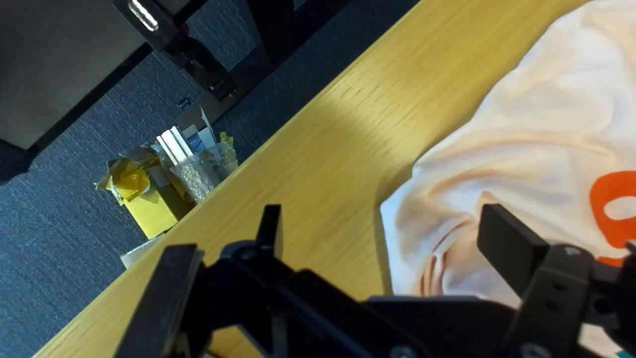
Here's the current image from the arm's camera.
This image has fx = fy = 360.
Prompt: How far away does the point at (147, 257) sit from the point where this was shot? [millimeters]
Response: 247mm.

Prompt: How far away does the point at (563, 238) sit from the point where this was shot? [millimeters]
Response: 224mm.

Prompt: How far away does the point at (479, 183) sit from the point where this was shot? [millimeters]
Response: 225mm.

